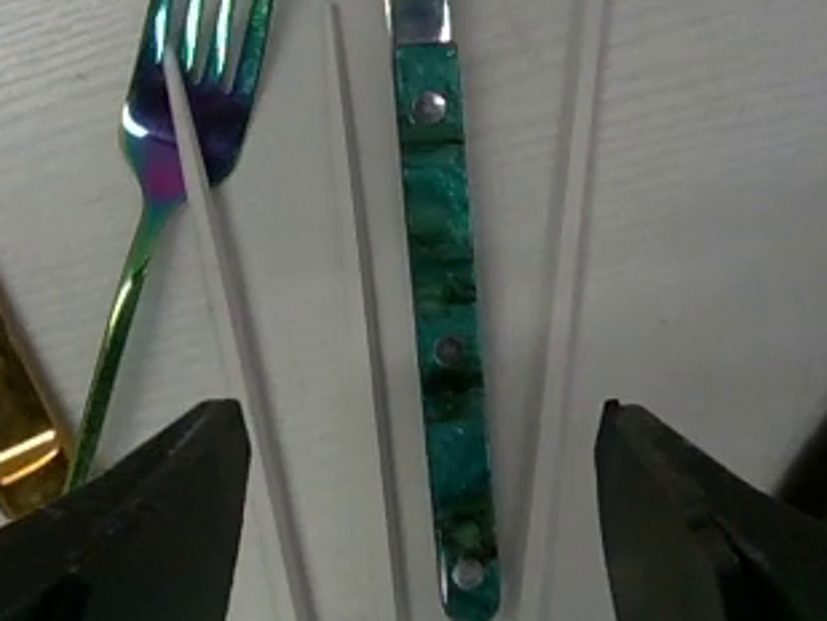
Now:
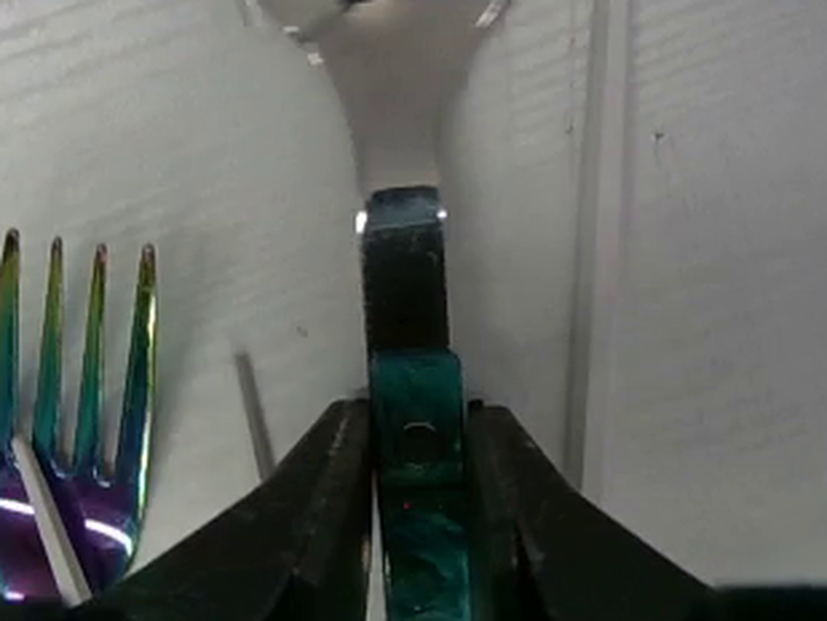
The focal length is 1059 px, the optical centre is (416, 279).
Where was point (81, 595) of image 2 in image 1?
[200, 177]
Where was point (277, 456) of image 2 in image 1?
[353, 86]
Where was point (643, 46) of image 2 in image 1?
out of view
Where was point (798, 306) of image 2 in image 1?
[741, 0]
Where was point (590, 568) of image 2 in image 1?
on the gripper
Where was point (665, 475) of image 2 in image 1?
[639, 125]
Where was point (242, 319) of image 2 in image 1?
out of view
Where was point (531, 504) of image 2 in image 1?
on the gripper
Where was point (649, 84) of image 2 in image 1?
out of view
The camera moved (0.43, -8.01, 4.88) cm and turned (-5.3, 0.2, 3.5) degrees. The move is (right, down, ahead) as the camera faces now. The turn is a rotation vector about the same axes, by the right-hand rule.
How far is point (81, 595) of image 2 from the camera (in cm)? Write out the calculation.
In image 1: (200, 177)
Lens distortion: small
Corrected for the turn = (200, 177) rotated by (5.3, -0.2, -3.5) degrees = (184, 91)
Parallax in y = 91 - 595 = -504 px
Pixels from centre = 91 - 279 = -188 px
Depth = (focal length * move down - pixels from centre * move ahead) / parallax = (1059 * (-8.01) - (-188) * 4.88) / (-504) = (-8482.59 - (-917.44)) / (-504) = -7565.15 / (-504) = 15.0 cm
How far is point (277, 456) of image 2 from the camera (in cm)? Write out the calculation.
In image 1: (353, 86)
Lens distortion: small
Corrected for the turn = (353, 86) rotated by (5.3, -0.2, -3.5) degrees = (333, -13)
Parallax in y = -13 - 456 = -469 px
Pixels from centre = -13 - 279 = -292 px
Depth = (focal length * move down - pixels from centre * move ahead) / parallax = (1059 * (-8.01) - (-292) * 4.88) / (-469) = (-8482.59 - (-1424.96)) / (-469) = -7057.63 / (-469) = 15.0 cm
